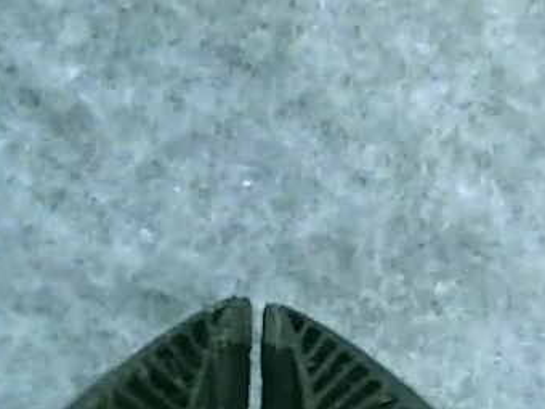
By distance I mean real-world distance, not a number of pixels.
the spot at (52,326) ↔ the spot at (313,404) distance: 6 cm
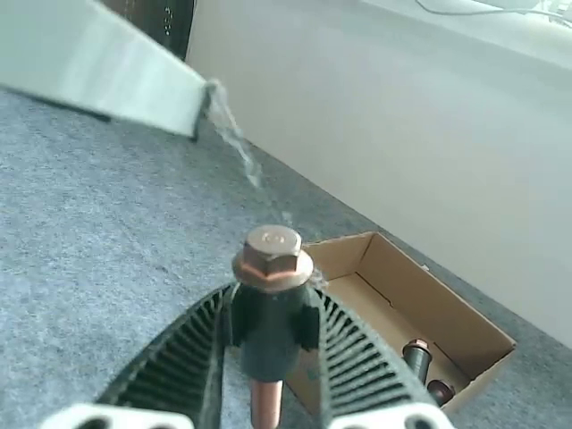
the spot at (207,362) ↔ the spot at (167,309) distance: 22 cm
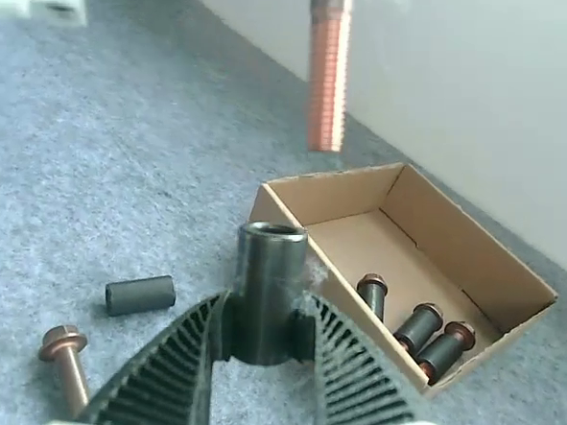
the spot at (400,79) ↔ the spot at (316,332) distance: 44 cm
